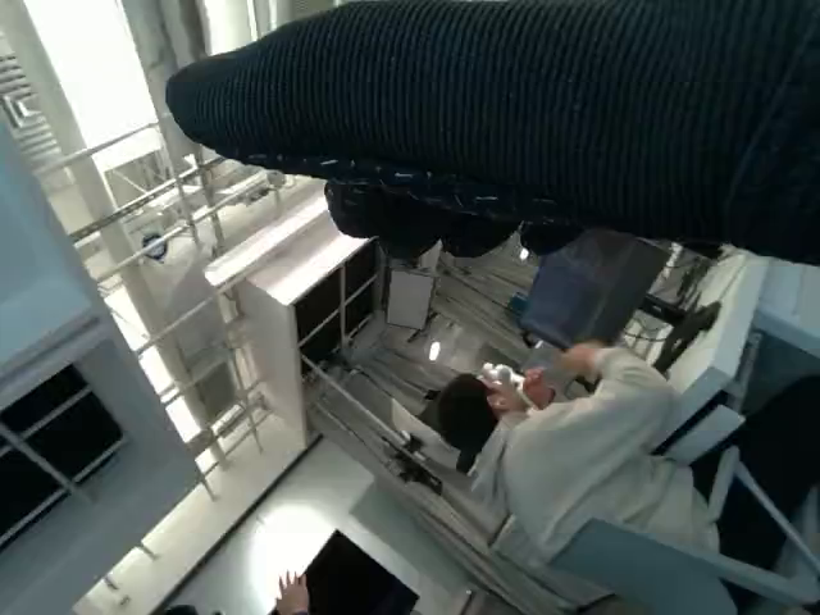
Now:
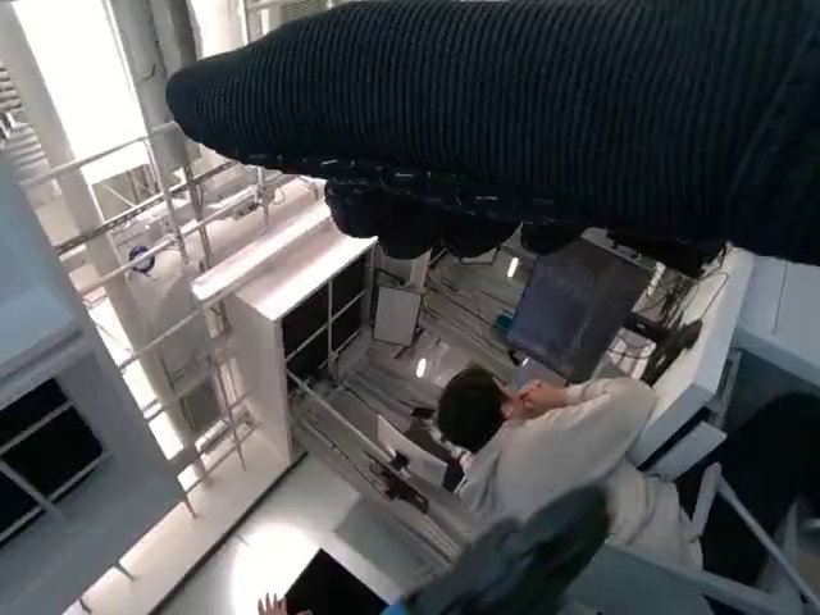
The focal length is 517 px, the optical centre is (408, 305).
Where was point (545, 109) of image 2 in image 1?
on the gripper
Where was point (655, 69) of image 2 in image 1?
on the gripper
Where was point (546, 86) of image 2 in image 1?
on the gripper
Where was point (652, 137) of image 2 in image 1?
on the gripper
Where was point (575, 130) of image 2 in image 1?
on the gripper
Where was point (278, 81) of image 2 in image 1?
on the gripper
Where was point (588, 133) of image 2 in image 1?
on the gripper
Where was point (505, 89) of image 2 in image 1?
on the gripper
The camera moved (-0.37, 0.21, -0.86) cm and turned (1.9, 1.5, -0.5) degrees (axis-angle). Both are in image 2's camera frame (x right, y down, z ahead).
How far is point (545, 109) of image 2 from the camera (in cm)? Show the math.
Same point in image 1: it moves with the camera, so can't triangulate
Depth ≈ 6.2 cm
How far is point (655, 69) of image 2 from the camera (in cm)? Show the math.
Same point in image 1: it moves with the camera, so can't triangulate
Depth ≈ 5.5 cm
